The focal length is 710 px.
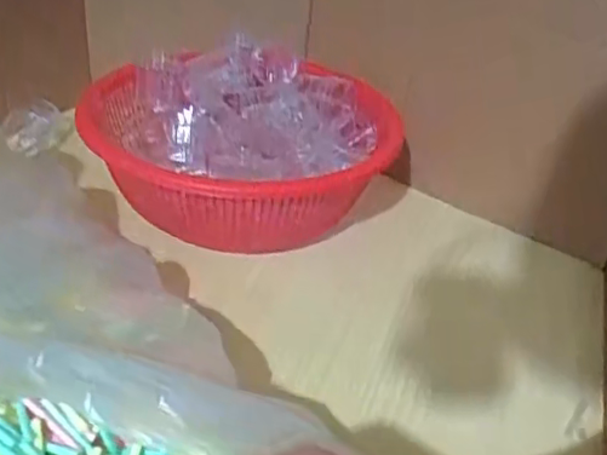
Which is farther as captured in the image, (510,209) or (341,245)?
(510,209)

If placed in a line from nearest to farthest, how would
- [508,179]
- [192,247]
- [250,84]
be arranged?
[192,247] < [250,84] < [508,179]

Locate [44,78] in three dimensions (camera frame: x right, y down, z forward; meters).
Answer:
(-0.329, -0.190, 0.902)

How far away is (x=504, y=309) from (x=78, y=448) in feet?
1.14

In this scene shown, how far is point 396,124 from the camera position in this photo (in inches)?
27.96

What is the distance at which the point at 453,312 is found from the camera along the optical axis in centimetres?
54.3

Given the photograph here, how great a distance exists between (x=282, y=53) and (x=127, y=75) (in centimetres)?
16.0

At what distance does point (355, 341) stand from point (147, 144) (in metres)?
0.25

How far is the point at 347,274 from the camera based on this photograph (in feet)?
1.97

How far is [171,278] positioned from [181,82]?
185 mm

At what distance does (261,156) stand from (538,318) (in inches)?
10.40

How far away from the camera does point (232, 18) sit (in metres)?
0.77

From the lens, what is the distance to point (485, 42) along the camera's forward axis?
21.67 inches

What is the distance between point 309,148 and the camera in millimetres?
594

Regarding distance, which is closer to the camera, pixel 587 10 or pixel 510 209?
pixel 587 10

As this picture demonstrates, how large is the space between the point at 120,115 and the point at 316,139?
17.9cm

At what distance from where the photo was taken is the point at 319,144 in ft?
1.93

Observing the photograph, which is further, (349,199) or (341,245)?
(341,245)

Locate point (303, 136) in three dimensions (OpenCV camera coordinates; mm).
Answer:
(0, -77, 595)

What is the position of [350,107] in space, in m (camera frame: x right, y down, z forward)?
(0.044, -0.112, 0.658)

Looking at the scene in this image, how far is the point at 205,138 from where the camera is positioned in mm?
624

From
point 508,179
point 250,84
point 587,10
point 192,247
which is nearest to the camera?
point 587,10

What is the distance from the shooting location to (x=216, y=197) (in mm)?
489
